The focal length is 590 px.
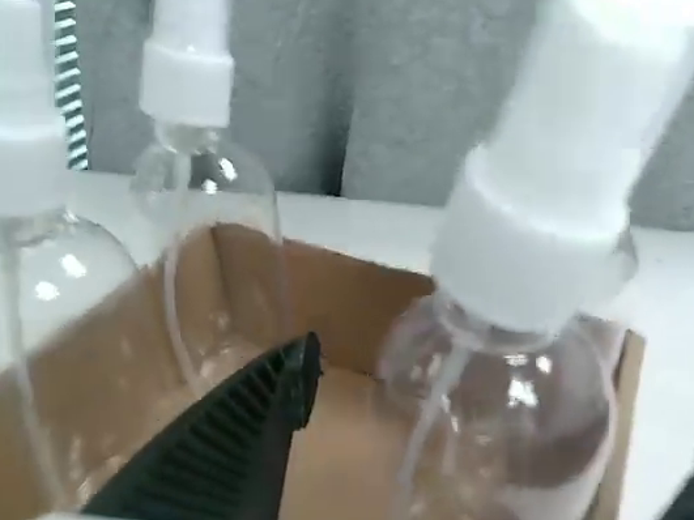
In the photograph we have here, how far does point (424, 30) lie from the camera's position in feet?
1.043

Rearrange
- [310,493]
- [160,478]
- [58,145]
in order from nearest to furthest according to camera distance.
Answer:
[160,478], [58,145], [310,493]

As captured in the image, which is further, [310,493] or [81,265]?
[310,493]

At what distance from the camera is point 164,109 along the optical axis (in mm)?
167

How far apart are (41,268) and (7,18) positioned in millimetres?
55

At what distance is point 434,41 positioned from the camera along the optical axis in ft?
1.047

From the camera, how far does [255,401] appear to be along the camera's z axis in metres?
0.105

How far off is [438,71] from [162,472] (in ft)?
0.941

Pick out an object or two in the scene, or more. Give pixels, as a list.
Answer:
- box [8,485]

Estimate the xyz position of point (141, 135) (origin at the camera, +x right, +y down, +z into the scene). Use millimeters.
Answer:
(-154, -94, 449)

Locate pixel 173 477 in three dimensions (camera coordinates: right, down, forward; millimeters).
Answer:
(-26, 32, 88)

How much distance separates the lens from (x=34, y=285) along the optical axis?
13.9cm

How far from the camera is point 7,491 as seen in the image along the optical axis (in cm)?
18.1

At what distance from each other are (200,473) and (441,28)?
0.283 metres

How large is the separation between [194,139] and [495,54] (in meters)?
0.202

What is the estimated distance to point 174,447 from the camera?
93 mm

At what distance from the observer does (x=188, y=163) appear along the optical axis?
0.182 metres
